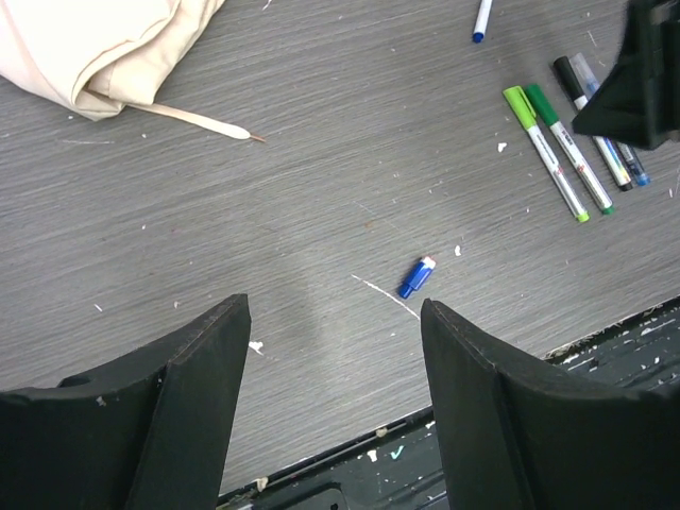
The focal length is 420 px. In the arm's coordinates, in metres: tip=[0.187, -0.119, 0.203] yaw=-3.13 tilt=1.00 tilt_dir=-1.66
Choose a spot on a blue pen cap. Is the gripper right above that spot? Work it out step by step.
Blue pen cap: at (423, 268)
Going straight down, the gripper lands at: (296, 301)
Error right in the picture ≈ 0.102 m
Error up in the picture ≈ 0.029 m
Picture right, in the arm's axes = (cos(yaw), sin(yaw)) = (cos(-3.13), sin(-3.13)) = (-1.000, -0.012)
Picture up, in the arm's axes = (-sin(yaw), cos(yaw)) = (0.012, -1.000)
Move = error right × picture right + error up × picture up = 0.102 × (-1.000, -0.012) + 0.029 × (0.012, -1.000) = (-0.102, -0.030) m
New position = tip + move = (0.187, -0.119) + (-0.102, -0.030) = (0.085, -0.149) m
Length of the move = √((-0.102)² + (-0.030)²) = 0.106 m
Lined up (within 0.02 m)? 0.106 ≥ 0.02, so no
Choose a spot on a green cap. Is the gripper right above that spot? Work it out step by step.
Green cap: at (537, 98)
Going straight down, the gripper lands at: (296, 301)
Error right in the picture ≈ 0.214 m
Error up in the picture ≈ 0.190 m
Picture right, in the arm's axes = (cos(yaw), sin(yaw)) = (cos(-3.13), sin(-3.13)) = (-1.000, -0.012)
Picture up, in the arm's axes = (-sin(yaw), cos(yaw)) = (0.012, -1.000)
Move = error right × picture right + error up × picture up = 0.214 × (-1.000, -0.012) + 0.190 × (0.012, -1.000) = (-0.212, -0.193) m
New position = tip + move = (0.187, -0.119) + (-0.212, -0.193) = (-0.025, -0.312) m
Length of the move = √((-0.212)² + (-0.193)²) = 0.287 m
Lined up (within 0.02 m)? 0.287 ≥ 0.02, so no
